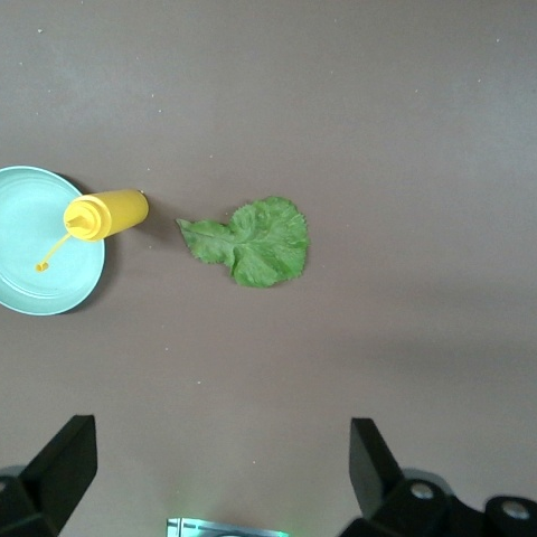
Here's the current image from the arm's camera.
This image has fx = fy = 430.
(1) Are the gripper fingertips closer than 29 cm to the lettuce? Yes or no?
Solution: No
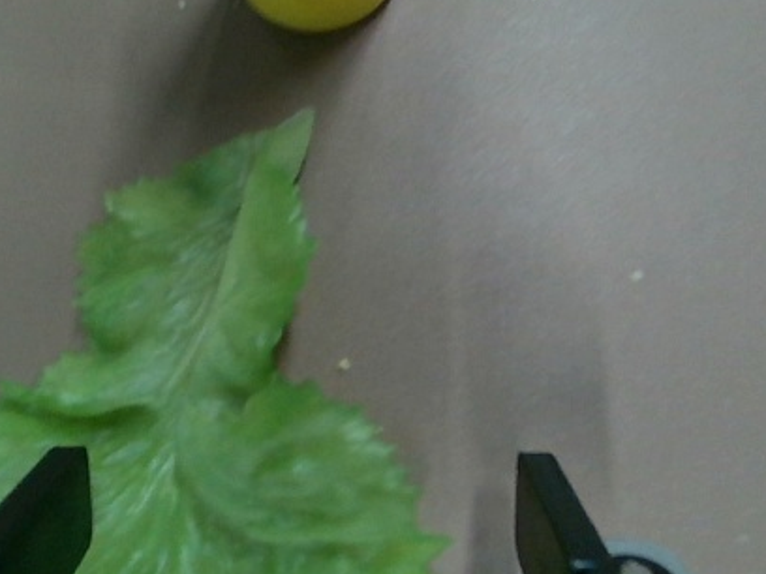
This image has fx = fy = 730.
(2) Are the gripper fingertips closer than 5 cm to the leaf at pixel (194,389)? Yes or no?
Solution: Yes
